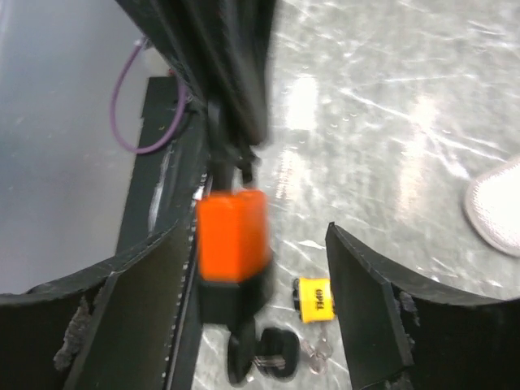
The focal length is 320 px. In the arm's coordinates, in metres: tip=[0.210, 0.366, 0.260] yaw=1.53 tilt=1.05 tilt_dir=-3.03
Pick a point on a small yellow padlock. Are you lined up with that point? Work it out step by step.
Small yellow padlock: at (314, 299)
Going straight down, the gripper lands at: (254, 232)
Error right in the picture ≈ -0.002 m
Error up in the picture ≈ -0.065 m
Picture right, in the arm's axes = (cos(yaw), sin(yaw)) = (cos(1.53), sin(1.53)) = (0.041, 0.999)
Picture up, in the arm's axes = (-sin(yaw), cos(yaw)) = (-0.999, 0.041)
Move = error right × picture right + error up × picture up = -0.002 × (0.041, 0.999) + (-0.065) × (-0.999, 0.041) = (0.065, -0.005) m
New position = tip + move = (0.210, 0.366) + (0.065, -0.005) = (0.275, 0.361) m
Length of the move = √(0.065² + (-0.005)²) = 0.065 m
Lined up (within 0.02 m)? 0.065 ≥ 0.02, so no
